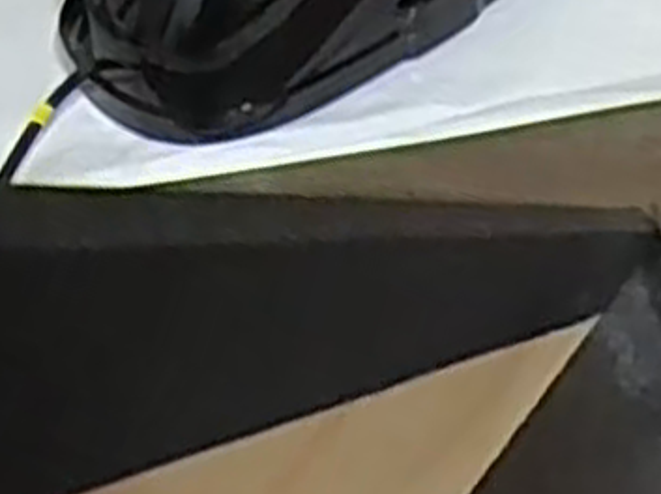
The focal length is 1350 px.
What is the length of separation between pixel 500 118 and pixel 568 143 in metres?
0.034

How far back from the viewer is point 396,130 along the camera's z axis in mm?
634

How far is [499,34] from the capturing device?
0.682m

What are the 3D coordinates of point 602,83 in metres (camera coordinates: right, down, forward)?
(0.133, -0.080, 0.656)

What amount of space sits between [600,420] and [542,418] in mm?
13

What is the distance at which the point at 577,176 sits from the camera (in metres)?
0.613

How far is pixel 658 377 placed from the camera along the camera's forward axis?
27.0cm

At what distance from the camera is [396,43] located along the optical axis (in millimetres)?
665

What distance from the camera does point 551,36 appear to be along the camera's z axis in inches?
26.76

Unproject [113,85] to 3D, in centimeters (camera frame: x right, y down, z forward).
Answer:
(-10.6, -7.9, 65.3)

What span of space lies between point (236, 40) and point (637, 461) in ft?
1.344

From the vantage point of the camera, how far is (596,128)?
63.5 centimetres

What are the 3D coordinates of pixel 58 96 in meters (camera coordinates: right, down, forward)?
(-0.131, -0.073, 0.647)

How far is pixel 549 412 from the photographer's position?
0.280 m

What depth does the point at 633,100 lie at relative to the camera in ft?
2.127

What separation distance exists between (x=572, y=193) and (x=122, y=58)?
224 mm
